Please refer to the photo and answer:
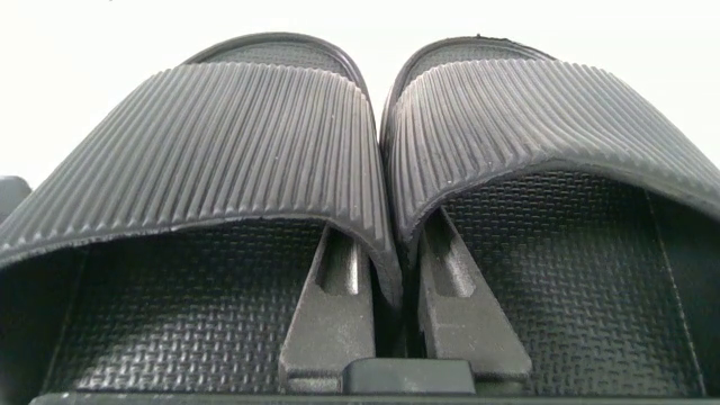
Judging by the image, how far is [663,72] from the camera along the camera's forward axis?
12.35 inches

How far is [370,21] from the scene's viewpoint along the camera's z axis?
378 millimetres

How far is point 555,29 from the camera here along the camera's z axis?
348 millimetres

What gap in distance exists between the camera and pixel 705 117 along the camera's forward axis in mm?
312

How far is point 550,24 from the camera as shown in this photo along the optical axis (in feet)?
1.14

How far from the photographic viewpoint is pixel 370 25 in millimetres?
374

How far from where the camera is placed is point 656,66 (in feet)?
1.03

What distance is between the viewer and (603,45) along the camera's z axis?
0.33 meters

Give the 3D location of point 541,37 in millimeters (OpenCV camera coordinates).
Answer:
(179, -160, 356)

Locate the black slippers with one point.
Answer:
(259, 124)
